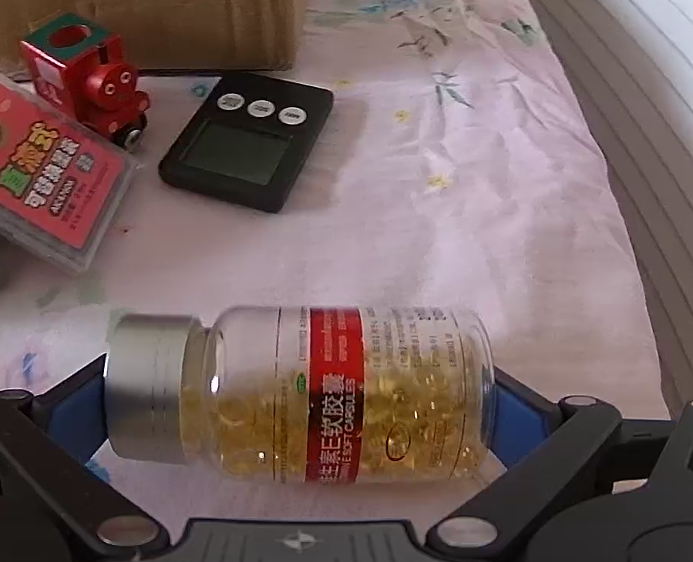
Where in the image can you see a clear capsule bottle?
[318, 392]

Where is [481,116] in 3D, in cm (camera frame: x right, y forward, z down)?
(6.0, 24.1, -7.1)

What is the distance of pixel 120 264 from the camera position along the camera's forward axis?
0.192 metres

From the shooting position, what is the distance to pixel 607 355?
18.1cm

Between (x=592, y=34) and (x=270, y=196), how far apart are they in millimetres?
368

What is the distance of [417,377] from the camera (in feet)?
0.418

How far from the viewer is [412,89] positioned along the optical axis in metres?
0.250

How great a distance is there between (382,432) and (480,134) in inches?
6.00

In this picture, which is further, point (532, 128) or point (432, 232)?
point (532, 128)

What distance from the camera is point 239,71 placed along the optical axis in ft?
0.821

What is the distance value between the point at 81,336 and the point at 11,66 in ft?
0.516

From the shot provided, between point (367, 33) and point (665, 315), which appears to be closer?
point (367, 33)

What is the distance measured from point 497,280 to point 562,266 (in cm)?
2.7

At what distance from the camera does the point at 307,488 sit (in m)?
0.154

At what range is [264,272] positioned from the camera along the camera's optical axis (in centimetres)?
19.4

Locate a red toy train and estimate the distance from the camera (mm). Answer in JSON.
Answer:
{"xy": [95, 73], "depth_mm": 188}

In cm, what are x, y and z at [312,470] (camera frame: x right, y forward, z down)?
(-0.7, 12.5, 4.3)

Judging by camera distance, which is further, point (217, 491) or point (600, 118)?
point (600, 118)

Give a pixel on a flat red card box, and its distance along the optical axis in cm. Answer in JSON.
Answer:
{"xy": [9, 158], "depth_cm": 17.2}

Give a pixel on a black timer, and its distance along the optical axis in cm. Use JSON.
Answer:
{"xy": [248, 143], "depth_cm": 21.9}

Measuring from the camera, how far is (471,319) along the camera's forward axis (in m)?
0.143
